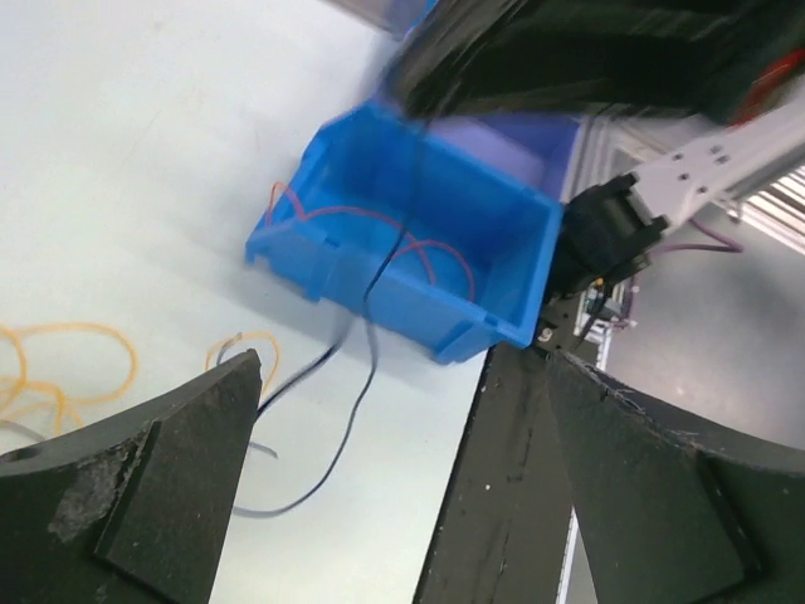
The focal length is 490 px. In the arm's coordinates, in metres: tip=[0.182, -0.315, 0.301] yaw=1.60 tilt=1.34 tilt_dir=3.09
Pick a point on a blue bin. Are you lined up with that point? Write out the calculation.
Blue bin: pixel (367, 162)
Spot straight below the gripper: (299, 474)
Offset right in the image ≈ 0.036 m
Offset up in the image ≈ 0.285 m
Image right, in the arm's axes = (cos(yaw), sin(yaw)) = (cos(1.60), sin(1.60)) = (-0.029, 1.000)
Image up, in the arm's axes = (-sin(yaw), cos(yaw)) = (-1.000, -0.029)
Move = offset right · image right + offset up · image up = 0.036 · (-0.029, 1.000) + 0.285 · (-1.000, -0.029) = (-0.286, 0.028) m
Goal = tip + move = (0.182, -0.315) + (-0.286, 0.028) = (-0.104, -0.287) m
Distance to move = √((-0.286)² + 0.028²) = 0.287 m
Lined up (within 0.02 m)? 0.287 ≥ 0.02, so no
